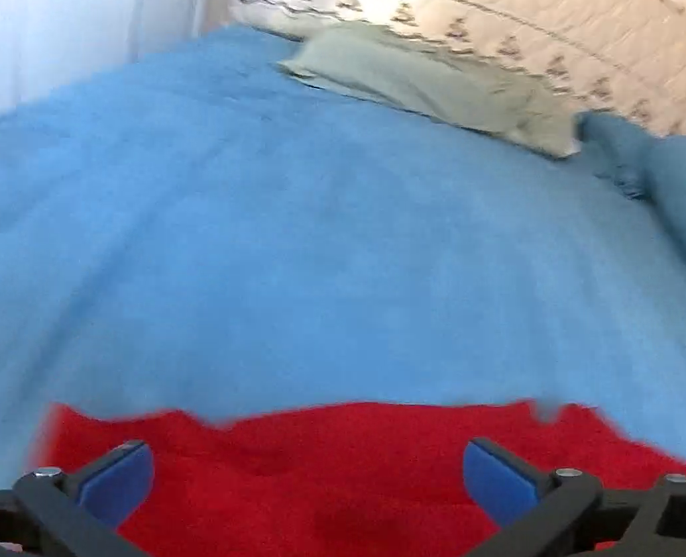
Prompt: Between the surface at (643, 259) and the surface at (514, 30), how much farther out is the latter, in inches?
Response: 20.2 in

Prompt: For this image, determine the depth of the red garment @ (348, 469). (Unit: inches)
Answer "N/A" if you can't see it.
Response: 10.9 in

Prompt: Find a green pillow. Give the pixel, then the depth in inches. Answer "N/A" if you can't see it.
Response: (434, 85), 38.8 in

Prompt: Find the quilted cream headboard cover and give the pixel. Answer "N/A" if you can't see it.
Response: (513, 6)

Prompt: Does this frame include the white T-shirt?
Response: no

